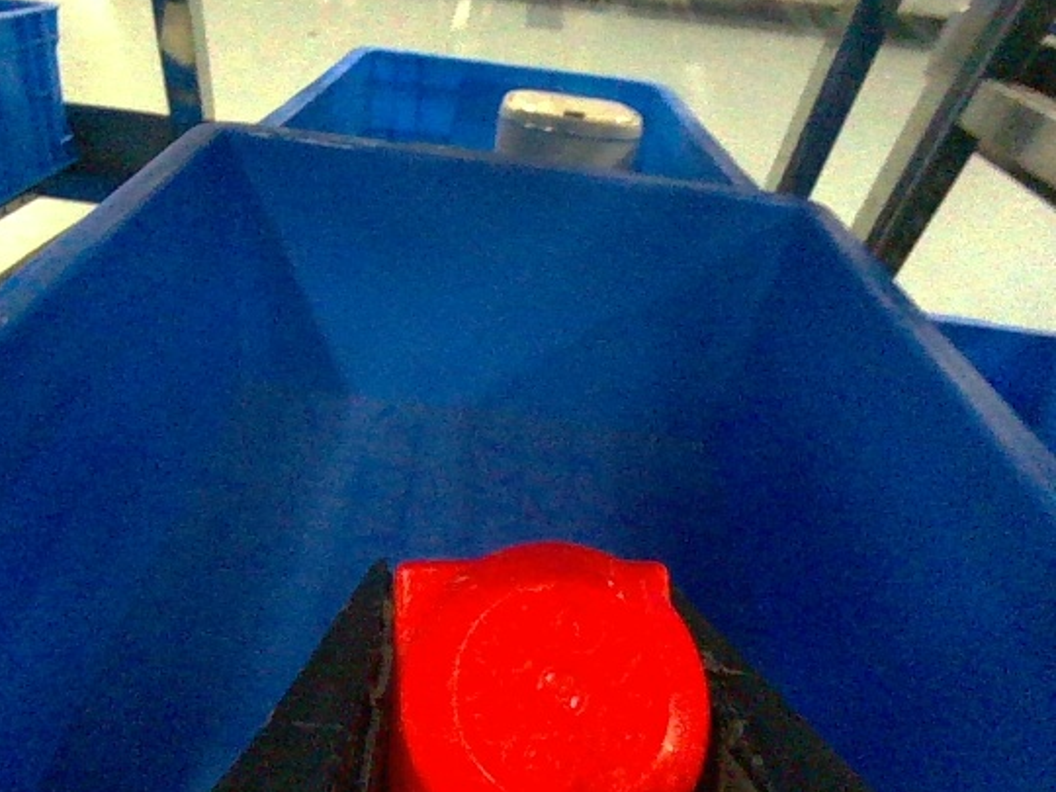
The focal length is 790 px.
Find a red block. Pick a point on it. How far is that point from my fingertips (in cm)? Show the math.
Where the fingertips would meet: at (512, 588), depth ≈ 10.1 cm
Red block: at (550, 732), depth ≈ 6.7 cm
Ahead = object depth - fingertip depth = 6.7 - 10.1 = -3.4 cm
Right of the fingertips ≈ 0.0 cm
Down from the fingertips ≈ 0.5 cm
Distance = √(ahead² + right² + down²) = √((-3.4)² + 0.0² + 0.5²) = 3.4 cm
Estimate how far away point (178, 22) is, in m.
0.786
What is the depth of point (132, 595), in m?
0.371
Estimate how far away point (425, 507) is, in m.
0.456
